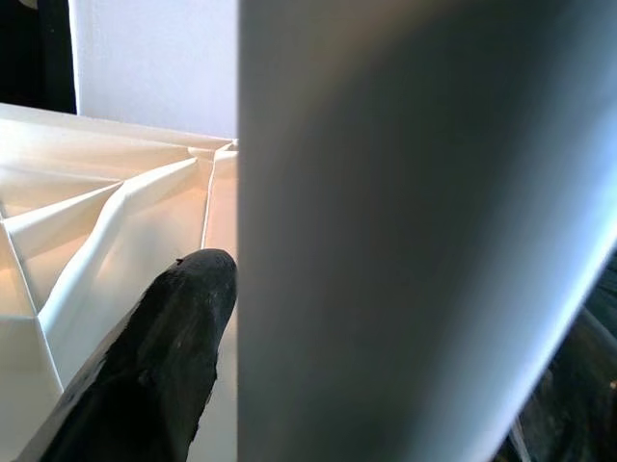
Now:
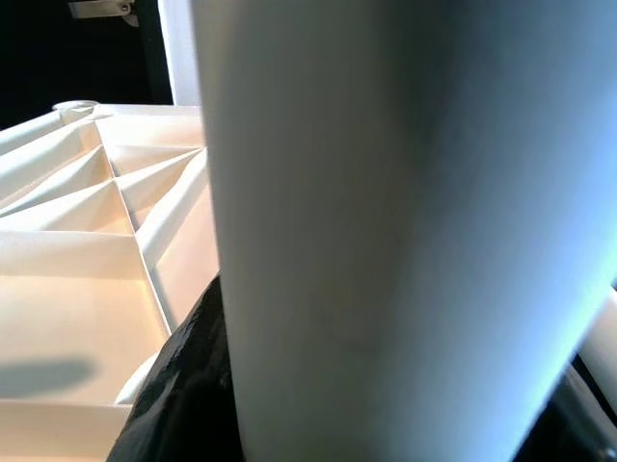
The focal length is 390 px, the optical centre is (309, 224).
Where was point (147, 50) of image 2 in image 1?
[46, 42]
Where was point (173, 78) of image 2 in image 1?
[78, 81]
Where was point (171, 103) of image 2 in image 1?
[73, 111]
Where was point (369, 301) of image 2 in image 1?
out of view
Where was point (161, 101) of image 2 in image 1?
[60, 107]
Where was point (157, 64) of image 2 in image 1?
[59, 61]
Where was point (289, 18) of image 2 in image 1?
out of view
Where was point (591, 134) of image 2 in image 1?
out of view
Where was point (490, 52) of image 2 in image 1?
out of view
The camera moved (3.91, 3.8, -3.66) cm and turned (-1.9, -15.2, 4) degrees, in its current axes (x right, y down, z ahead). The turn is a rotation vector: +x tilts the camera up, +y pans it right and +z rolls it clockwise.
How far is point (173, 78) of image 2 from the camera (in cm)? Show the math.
Match in image 1: (78, 81)
Lens distortion: small
Corrected for the turn = (78, 81) rotated by (1.9, 15.2, -4) degrees = (191, 94)
Shift in x = 191 - 173 = 18 px
Pixels from centre = 191 - 309 = -118 px
Depth = (focal length * move right - pixels from centre * move ahead) / shift = (390 * 3.91 - (-118) * (-3.66)) / 18 = (1524.9 - 431.88) / 18 = 1093.02 / 18 = 60.7 cm
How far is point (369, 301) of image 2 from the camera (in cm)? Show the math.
Match in image 1: out of view, so can't triangulate
Depth by eye: about 5.2 cm
